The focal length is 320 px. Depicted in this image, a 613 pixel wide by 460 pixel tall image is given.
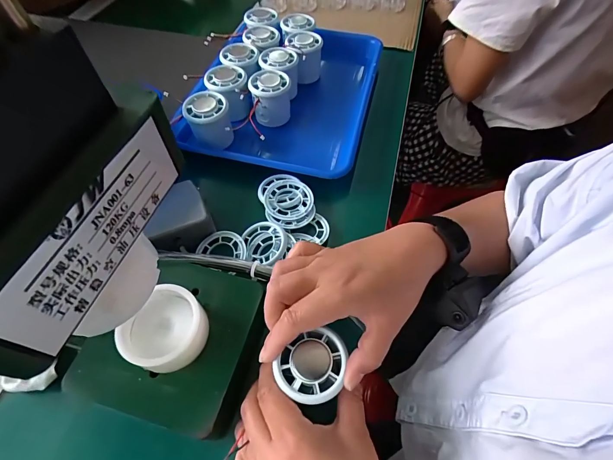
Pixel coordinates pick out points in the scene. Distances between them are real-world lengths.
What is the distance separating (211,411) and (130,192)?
19.2 cm

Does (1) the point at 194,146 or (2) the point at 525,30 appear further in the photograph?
(2) the point at 525,30

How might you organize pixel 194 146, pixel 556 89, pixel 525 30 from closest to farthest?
pixel 194 146, pixel 525 30, pixel 556 89

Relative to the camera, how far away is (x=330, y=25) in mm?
695

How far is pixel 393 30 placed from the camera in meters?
0.733

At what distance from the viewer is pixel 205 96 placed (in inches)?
16.00

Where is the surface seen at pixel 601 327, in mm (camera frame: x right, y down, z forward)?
(167, 55, 182)

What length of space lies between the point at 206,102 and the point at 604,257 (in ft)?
1.344

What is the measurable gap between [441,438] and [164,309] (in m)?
0.253

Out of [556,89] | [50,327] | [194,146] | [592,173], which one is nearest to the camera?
[50,327]

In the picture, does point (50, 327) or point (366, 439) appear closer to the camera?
point (50, 327)

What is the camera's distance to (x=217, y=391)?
24.4 centimetres

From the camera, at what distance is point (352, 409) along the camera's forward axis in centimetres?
23.4

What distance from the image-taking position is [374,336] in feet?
0.763

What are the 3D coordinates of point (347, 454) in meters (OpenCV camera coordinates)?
(0.027, 0.146, 0.209)

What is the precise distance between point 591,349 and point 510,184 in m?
0.200

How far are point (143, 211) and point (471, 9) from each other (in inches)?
22.79

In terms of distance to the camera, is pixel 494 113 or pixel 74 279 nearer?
pixel 74 279

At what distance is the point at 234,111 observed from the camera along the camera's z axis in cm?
44.1

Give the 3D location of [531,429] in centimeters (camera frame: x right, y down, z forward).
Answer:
(13.3, 11.8, 19.0)

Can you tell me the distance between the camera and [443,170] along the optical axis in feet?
2.541

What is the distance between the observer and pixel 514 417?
20.3 cm

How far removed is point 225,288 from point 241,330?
41 millimetres
